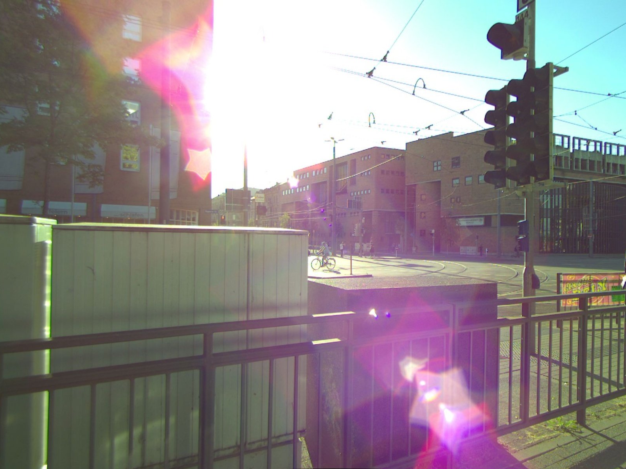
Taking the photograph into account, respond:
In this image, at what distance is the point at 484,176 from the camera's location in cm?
522

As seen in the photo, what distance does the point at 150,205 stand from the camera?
26.5 m

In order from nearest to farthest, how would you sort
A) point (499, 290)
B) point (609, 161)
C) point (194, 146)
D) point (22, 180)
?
point (499, 290) → point (22, 180) → point (194, 146) → point (609, 161)

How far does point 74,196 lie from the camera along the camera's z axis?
24.8 m

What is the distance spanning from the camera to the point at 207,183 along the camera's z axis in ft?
92.3

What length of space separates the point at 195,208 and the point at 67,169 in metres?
8.43

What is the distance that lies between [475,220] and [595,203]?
68.3 ft

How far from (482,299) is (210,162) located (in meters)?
22.9

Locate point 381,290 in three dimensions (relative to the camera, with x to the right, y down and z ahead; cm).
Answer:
(218, 171, 1203)

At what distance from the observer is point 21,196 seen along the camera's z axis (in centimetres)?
2367

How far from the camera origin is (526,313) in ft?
27.1

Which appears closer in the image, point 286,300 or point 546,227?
point 286,300

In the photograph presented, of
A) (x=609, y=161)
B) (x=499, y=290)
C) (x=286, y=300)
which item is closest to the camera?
(x=286, y=300)

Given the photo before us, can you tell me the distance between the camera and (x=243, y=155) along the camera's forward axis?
32802 millimetres

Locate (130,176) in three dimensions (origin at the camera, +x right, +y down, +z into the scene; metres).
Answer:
(-11.92, -3.67, 26.15)

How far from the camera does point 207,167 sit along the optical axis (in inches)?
1111

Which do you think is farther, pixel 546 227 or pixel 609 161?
pixel 609 161

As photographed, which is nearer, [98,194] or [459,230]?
[98,194]

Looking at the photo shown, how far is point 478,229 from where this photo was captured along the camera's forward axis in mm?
63044

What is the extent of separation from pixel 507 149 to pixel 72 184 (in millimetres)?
21683

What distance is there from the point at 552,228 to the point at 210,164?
2313 inches

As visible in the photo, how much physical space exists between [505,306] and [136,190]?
24158 mm

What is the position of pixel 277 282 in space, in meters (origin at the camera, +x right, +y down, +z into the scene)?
(-1.23, 1.66, 13.92)
